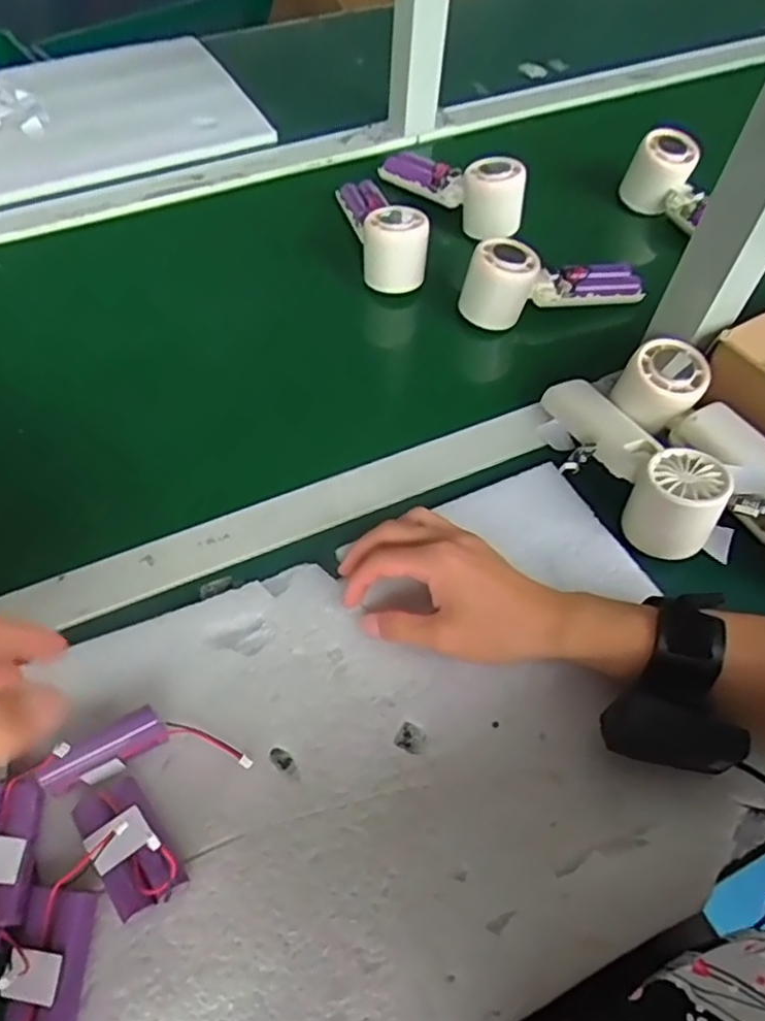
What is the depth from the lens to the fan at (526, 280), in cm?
59.9
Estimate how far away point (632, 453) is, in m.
0.455
